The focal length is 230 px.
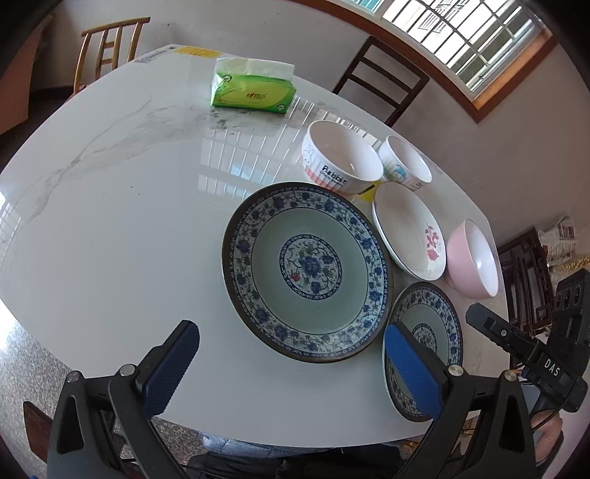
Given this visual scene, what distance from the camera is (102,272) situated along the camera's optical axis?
0.158 meters

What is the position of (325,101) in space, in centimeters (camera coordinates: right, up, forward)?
(8.2, 36.4, 44.2)

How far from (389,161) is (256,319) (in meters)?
0.324

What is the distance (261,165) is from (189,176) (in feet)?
0.311

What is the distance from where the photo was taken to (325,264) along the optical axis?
0.247 meters

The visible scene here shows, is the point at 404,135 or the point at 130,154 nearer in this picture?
the point at 130,154

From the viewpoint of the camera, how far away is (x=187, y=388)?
154 millimetres

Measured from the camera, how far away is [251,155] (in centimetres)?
27.9

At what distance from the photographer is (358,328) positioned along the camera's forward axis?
221mm

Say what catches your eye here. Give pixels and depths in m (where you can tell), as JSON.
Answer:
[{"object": "green tissue pack", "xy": [253, 94], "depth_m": 0.286}, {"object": "light wooden chair", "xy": [111, 48]}, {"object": "barred window", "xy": [468, 41]}, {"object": "white marble-look table", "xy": [111, 206], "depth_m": 0.182}]

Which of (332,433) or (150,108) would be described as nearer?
(332,433)

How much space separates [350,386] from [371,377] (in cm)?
3.1

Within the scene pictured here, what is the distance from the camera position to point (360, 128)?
0.444 m

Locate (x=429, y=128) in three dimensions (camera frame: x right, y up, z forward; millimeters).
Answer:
(768, 705, 938)

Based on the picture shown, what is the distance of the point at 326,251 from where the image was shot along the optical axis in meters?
0.255

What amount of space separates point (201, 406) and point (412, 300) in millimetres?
276

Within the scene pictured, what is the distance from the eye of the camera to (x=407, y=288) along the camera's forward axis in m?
0.260

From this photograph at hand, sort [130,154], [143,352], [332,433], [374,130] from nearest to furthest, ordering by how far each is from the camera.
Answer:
[143,352], [332,433], [130,154], [374,130]
